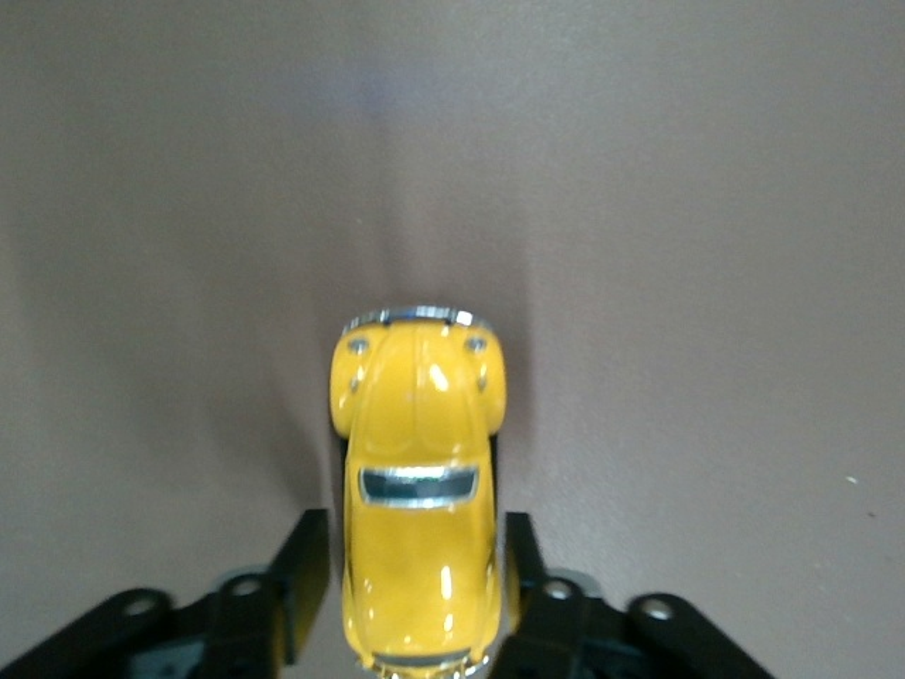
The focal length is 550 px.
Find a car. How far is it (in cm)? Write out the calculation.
Location: (417, 481)
Opposite edges: (344, 492), (494, 492)
Size in pixels = 494 - 344 = 150 px
Physical size ~ 3.9 cm
Distance from the camera = focal length * physical size / size in pixels = 550 * 3.9 / 150 = 14.3 cm
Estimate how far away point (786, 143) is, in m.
0.153
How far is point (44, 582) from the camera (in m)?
0.161
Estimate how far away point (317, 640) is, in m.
0.167
